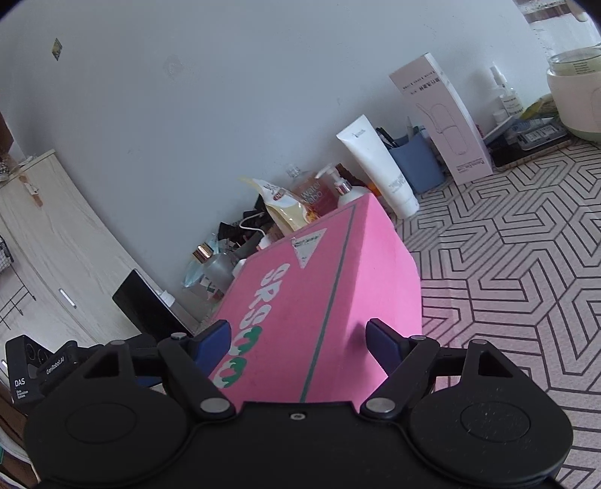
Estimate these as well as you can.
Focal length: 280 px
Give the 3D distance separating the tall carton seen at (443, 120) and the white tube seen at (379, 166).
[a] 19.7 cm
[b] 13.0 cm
b

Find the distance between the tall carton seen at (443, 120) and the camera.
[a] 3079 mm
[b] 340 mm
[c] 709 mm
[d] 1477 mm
b

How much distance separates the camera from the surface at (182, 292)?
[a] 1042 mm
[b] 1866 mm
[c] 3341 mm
a

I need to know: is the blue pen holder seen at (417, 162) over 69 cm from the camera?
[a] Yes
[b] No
b

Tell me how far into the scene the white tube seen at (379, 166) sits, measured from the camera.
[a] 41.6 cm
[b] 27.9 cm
a

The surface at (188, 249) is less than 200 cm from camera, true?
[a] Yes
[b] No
a

